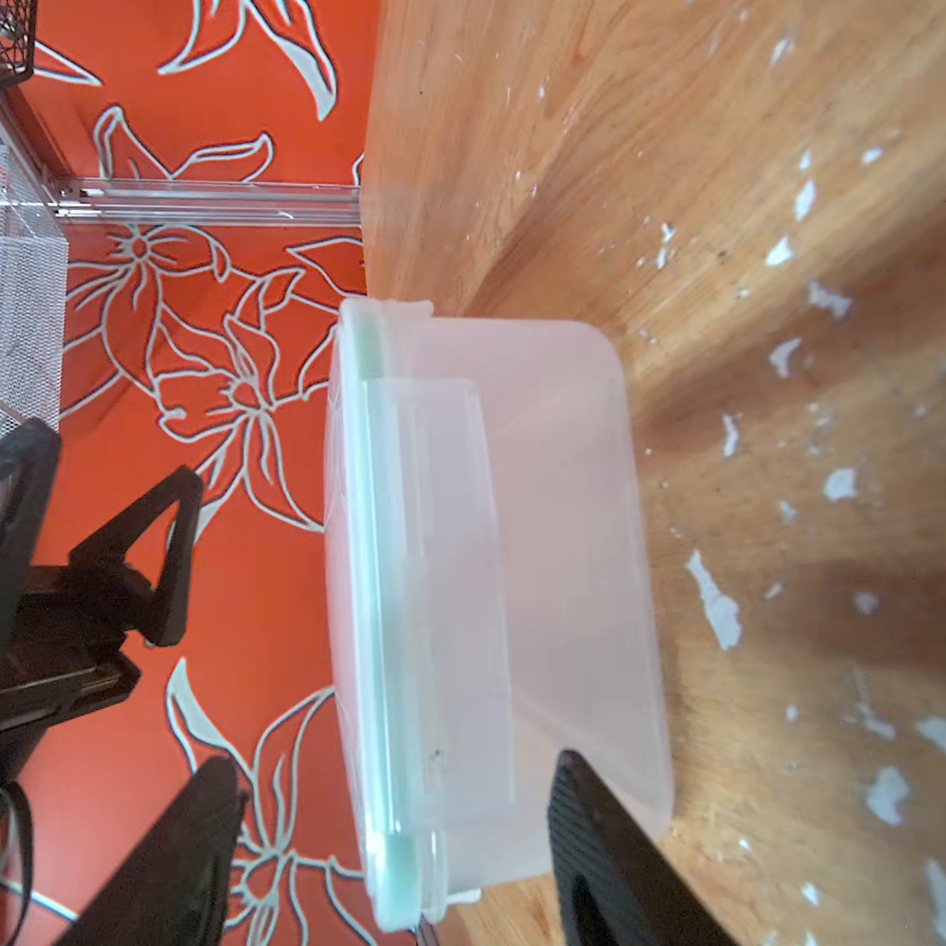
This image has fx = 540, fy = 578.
Input: Would the gripper still be short of the lid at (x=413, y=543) after advancing 20 millimeters in the direction it points? Reply YES or NO.
Output: YES.
Input: Sideways adjustment for the lid?
Output: Right: 3 millimeters.
Input: Find how much the lid is above or below the end effector axis, per the wrist camera.
Output: Up: 24 millimeters.
